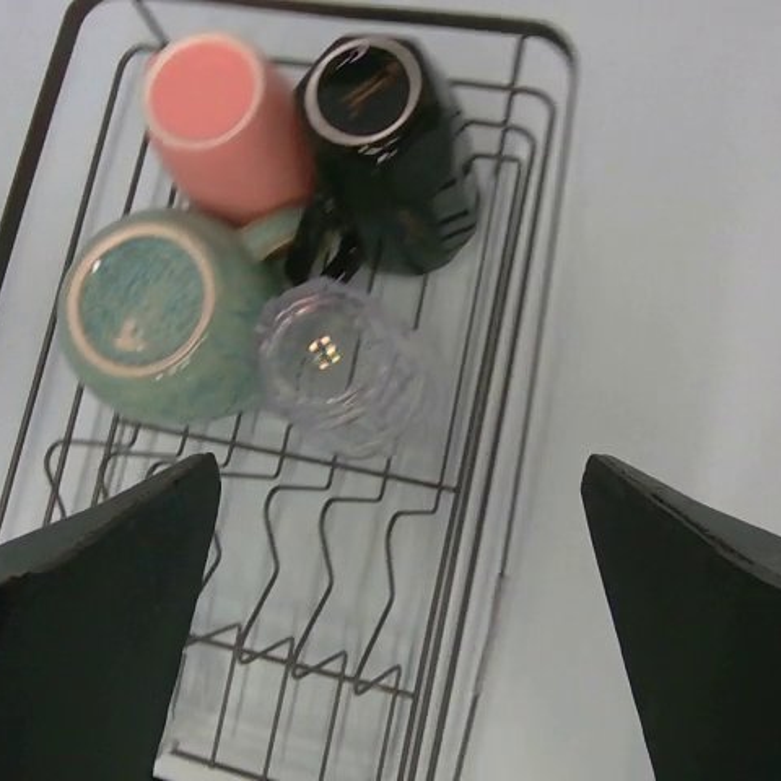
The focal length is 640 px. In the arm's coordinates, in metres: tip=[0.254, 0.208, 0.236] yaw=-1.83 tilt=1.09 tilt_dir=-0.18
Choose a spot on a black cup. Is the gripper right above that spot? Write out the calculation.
Black cup: pixel (399, 196)
Where the gripper would land: (466, 495)
Gap right in the image ≈ -0.017 m
Gap up in the image ≈ 0.124 m
Image right, in the arm's axes = (cos(yaw), sin(yaw)) = (cos(-1.83), sin(-1.83)) = (-0.256, -0.967)
Image up, in the arm's axes = (-sin(yaw), cos(yaw)) = (0.967, -0.256)
Move = gap right * image right + gap up * image up = -0.017 * (-0.256, -0.967) + 0.124 * (0.967, -0.256) = (0.124, -0.015) m
New position = tip + move = (0.254, 0.208) + (0.124, -0.015) = (0.378, 0.193) m
Length of the move = sqrt(0.124^2 + (-0.015)^2) = 0.125 m
Lined up (within 0.02 m)? 0.125 >= 0.02, so no
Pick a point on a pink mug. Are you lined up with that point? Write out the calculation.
Pink mug: pixel (225, 130)
Where the gripper would land: (466, 495)
Gap right in the image ≈ -0.090 m
Gap up in the image ≈ 0.151 m
Image right, in the arm's axes = (cos(yaw), sin(yaw)) = (cos(-1.83), sin(-1.83)) = (-0.256, -0.967)
Image up, in the arm's axes = (-sin(yaw), cos(yaw)) = (0.967, -0.256)
Move = gap right * image right + gap up * image up = -0.090 * (-0.256, -0.967) + 0.151 * (0.967, -0.256) = (0.169, 0.048) m
New position = tip + move = (0.254, 0.208) + (0.169, 0.048) = (0.423, 0.256) m
Length of the move = sqrt(0.169^2 + 0.048^2) = 0.176 m
Lined up (within 0.02 m)? 0.176 >= 0.02, so no
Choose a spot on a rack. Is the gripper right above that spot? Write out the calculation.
Rack: pixel (349, 614)
Where the gripper would land: (466, 495)
Gap right in the image ≈ -0.069 m
Gap up in the image ≈ -0.066 m
Image right, in the arm's axes = (cos(yaw), sin(yaw)) = (cos(-1.83), sin(-1.83)) = (-0.256, -0.967)
Image up, in the arm's axes = (-sin(yaw), cos(yaw)) = (0.967, -0.256)
Move = gap right * image right + gap up * image up = -0.069 * (-0.256, -0.967) + (-0.066) * (0.967, -0.256) = (-0.046, 0.084) m
New position = tip + move = (0.254, 0.208) + (-0.046, 0.084) = (0.208, 0.292) m
Length of the move = sqrt((-0.046)^2 + 0.084^2) = 0.096 m
Lined up (within 0.02 m)? 0.096 >= 0.02, so no
